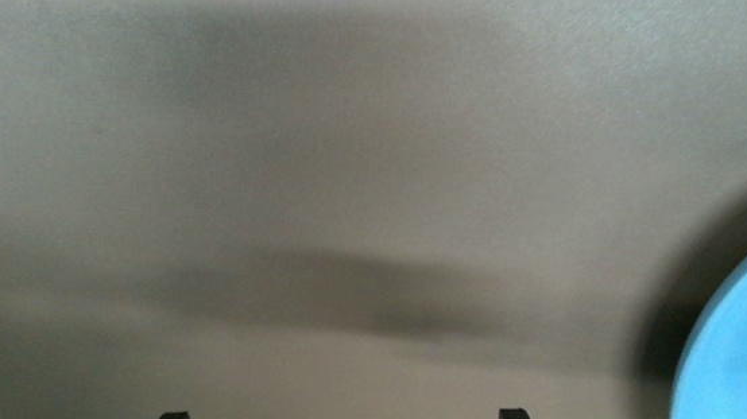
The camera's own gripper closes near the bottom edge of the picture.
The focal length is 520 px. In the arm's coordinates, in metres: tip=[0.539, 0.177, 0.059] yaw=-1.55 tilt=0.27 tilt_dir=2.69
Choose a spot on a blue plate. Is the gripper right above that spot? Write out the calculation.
Blue plate: pixel (738, 407)
Going straight down, the gripper lands at: (371, 318)
Gap right in the image ≈ 0.152 m
Gap up in the image ≈ -0.033 m
Image right, in the arm's axes = (cos(yaw), sin(yaw)) = (cos(-1.55), sin(-1.55)) = (0.021, -1.000)
Image up, in the arm's axes = (-sin(yaw), cos(yaw)) = (1.000, 0.021)
Move = gap right · image right + gap up · image up = 0.152 · (0.021, -1.000) + (-0.033) · (1.000, 0.021) = (-0.030, -0.153) m
Target = tip + move = (0.539, 0.177) + (-0.030, -0.153) = (0.509, 0.024) m
Distance to move = √((-0.030)² + (-0.153)²) = 0.156 m
Lined up (within 0.02 m)? 0.156 ≥ 0.02, so no
